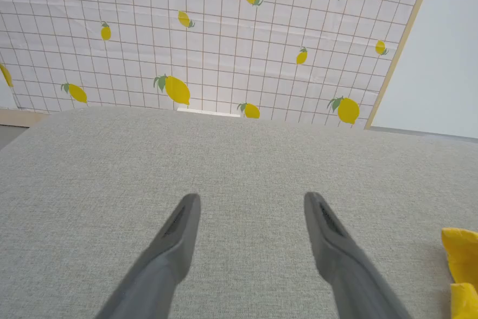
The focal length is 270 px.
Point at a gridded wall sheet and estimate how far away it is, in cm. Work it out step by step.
Location: (282, 58)
Edge pixels: (0, 61), (391, 61)
Span in the image = 391 − 0 = 391 px
True span ≈ 123.8 cm
Depth = focal length × true span ÷ span in the image = 270 × 123.8 ÷ 391 = 85.5 cm
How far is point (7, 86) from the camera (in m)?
0.858
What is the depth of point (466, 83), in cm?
101.3
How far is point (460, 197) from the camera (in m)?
0.290
